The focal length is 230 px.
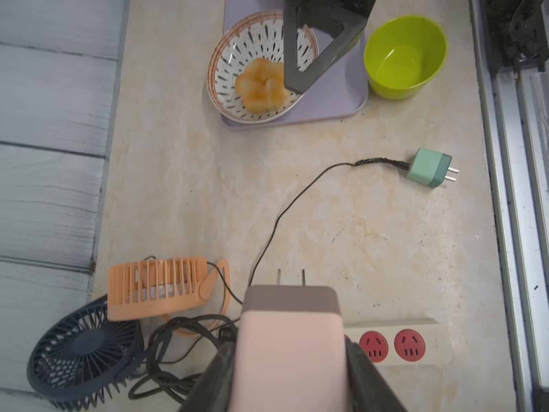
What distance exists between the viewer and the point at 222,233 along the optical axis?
1.344 ft

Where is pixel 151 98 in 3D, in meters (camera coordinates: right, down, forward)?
(-0.263, -0.214, 0.517)

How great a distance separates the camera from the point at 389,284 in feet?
1.065

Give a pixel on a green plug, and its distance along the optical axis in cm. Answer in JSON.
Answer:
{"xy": [429, 172], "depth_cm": 31.7}

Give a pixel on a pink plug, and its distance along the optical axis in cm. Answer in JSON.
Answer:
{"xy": [290, 349], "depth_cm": 7.5}

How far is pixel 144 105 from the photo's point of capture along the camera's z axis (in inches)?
20.42

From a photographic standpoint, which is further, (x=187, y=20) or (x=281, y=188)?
(x=187, y=20)

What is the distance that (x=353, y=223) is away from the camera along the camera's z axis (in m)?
0.355

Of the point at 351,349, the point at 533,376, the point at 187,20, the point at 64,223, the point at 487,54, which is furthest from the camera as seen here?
the point at 187,20

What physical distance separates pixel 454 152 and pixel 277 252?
0.303m

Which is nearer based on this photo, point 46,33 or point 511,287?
point 511,287

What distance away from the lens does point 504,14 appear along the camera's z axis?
0.341 m

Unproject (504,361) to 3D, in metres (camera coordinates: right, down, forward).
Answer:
(0.294, 0.186, 0.272)

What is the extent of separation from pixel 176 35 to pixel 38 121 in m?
0.306

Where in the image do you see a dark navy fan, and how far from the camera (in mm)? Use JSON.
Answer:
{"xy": [85, 353], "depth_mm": 321}

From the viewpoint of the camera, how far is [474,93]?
34.4 cm

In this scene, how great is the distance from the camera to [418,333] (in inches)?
11.00

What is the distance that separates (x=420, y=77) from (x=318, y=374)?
425mm

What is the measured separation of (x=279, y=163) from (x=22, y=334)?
0.495 metres

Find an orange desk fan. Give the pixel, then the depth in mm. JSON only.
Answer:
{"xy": [159, 288], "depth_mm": 285}

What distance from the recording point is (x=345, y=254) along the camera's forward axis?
1.146 ft
